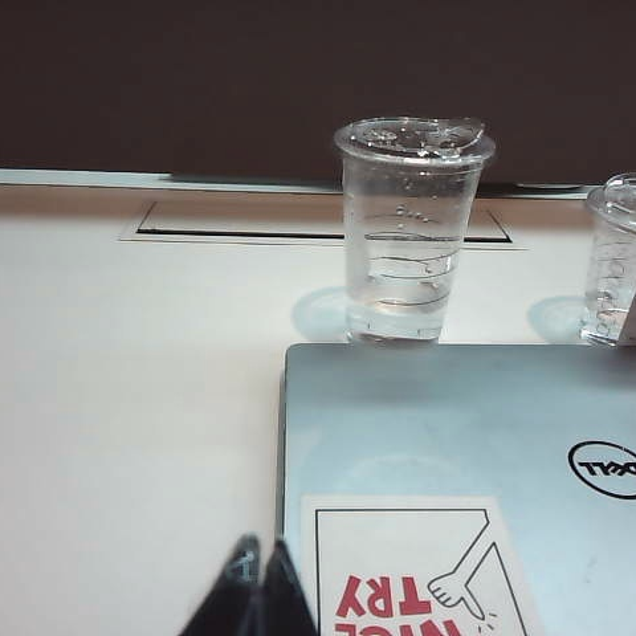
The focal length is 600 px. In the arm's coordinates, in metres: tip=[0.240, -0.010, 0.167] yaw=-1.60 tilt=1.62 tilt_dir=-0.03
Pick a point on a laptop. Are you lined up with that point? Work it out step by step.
Laptop: at (600, 447)
Going straight down, the gripper lands: below the image
Gap right in the image ≈ 0.155 m
Gap up in the image ≈ 0.186 m
Image right, in the arm's axes = (cos(yaw), sin(yaw)) = (cos(-1.60), sin(-1.60)) = (-0.029, -1.000)
Image up, in the arm's axes = (-sin(yaw), cos(yaw)) = (1.000, -0.029)
Move = gap right * image right + gap up * image up = 0.155 * (-0.029, -1.000) + 0.186 * (1.000, -0.029) = (0.182, -0.160) m
Target = tip + move = (0.240, -0.010) + (0.182, -0.160) = (0.422, -0.170) m
Distance to move = sqrt(0.182^2 + (-0.160)^2) = 0.242 m
Lined up (within 0.02 m)? 0.242 >= 0.02, so no
